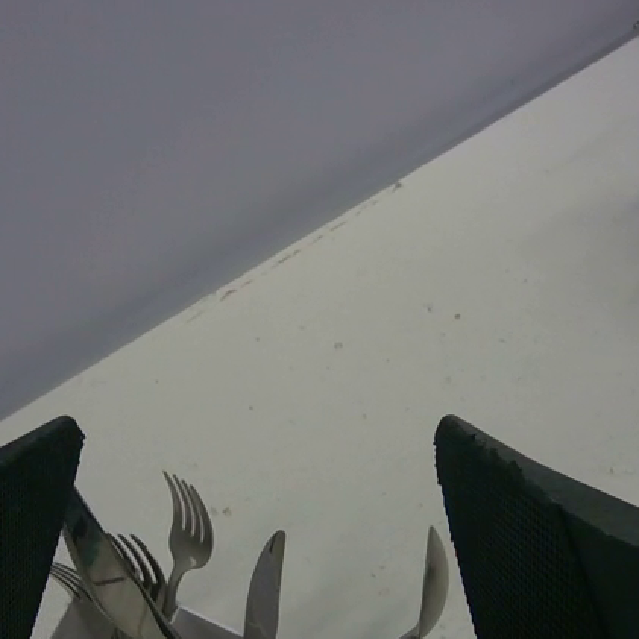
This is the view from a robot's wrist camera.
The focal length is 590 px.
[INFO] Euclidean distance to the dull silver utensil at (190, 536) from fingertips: 0.16 metres.
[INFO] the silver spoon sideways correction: 0.08 metres to the right.
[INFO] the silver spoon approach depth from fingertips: 0.03 metres.
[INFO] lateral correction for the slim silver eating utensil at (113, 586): 0.07 metres to the left.
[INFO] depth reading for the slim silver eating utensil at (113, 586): 0.27 metres.
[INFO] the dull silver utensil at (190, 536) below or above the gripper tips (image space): Below.
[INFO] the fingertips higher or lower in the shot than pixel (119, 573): Higher.
